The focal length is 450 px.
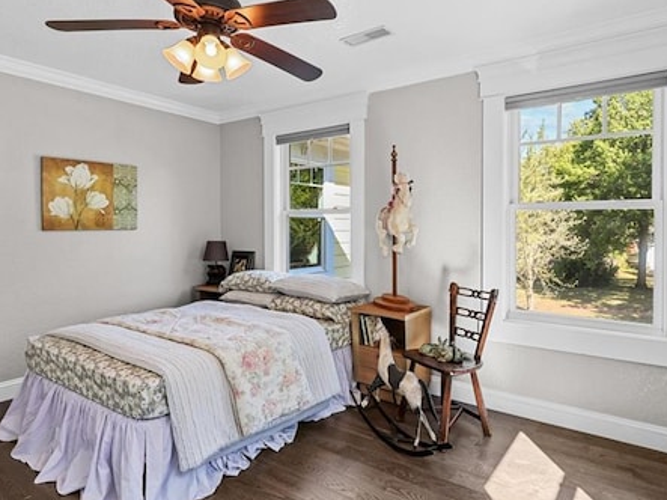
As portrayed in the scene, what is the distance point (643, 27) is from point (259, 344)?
9.42 feet

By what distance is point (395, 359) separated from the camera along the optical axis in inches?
123

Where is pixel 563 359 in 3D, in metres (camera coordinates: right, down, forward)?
(1.49, 0.70, 2.87)

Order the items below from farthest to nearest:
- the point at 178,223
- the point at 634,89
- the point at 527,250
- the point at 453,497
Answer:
the point at 178,223 > the point at 527,250 > the point at 634,89 > the point at 453,497

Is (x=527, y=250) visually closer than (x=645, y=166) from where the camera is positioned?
No

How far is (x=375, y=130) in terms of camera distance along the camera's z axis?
3696 millimetres

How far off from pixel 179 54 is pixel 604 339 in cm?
282

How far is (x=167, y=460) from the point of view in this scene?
7.28ft

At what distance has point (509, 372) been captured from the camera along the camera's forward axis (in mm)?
3089

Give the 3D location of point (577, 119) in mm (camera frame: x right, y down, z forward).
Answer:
(1617, -864, 2860)

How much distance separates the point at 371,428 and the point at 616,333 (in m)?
1.62

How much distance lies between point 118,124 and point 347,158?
6.65 feet

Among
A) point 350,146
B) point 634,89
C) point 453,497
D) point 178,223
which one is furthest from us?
point 178,223

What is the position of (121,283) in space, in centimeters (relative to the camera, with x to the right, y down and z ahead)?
(-187, 29, 416)

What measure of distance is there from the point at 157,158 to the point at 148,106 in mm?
483

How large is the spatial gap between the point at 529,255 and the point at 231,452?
2268 mm

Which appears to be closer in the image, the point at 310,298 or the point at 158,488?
the point at 158,488

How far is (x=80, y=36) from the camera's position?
295cm

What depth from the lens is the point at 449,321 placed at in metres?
3.24

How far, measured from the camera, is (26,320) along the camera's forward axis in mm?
3601

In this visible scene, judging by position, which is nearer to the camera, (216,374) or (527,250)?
(216,374)

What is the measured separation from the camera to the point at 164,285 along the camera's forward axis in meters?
4.48

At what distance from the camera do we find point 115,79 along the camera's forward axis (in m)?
3.74
